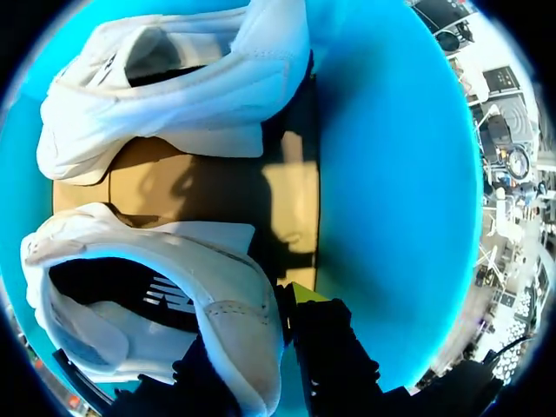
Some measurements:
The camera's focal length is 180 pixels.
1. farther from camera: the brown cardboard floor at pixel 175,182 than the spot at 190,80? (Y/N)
Y.
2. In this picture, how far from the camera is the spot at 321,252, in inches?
Around 6.3 inches.
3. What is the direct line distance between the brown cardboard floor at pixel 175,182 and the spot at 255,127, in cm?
~8.5 centimeters
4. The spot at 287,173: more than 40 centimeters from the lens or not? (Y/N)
N.
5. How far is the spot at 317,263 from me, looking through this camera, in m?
Close to 0.165 meters.
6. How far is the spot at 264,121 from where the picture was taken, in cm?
Close to 10.7 centimeters.
